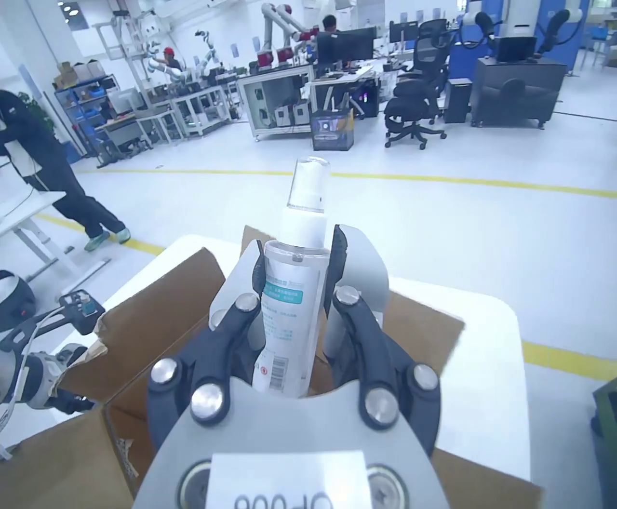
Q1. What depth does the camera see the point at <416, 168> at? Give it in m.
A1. 2.182 meters, roughly.

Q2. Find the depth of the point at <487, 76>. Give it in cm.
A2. Depth: 231.1 centimeters.

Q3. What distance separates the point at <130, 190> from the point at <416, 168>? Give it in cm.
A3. 349.9 centimeters or so.

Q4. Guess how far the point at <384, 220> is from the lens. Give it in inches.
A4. The depth is 66.9 inches.

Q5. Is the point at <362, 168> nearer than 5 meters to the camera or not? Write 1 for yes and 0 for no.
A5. 1

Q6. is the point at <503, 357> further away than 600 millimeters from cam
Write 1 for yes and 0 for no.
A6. 0

